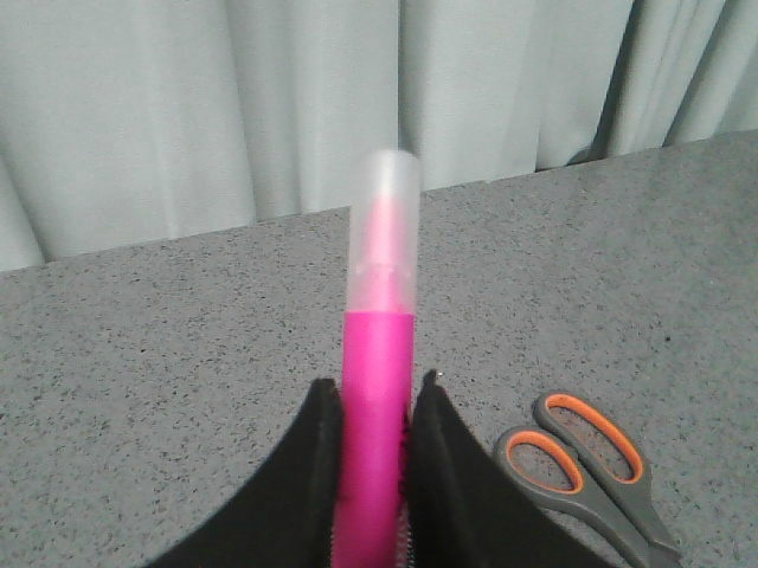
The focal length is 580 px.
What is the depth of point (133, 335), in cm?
37.9
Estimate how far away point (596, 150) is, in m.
0.668
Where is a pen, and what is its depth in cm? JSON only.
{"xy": [377, 355], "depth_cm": 11.0}
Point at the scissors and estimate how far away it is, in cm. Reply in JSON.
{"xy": [614, 503], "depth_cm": 30.8}
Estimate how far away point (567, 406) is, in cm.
35.4
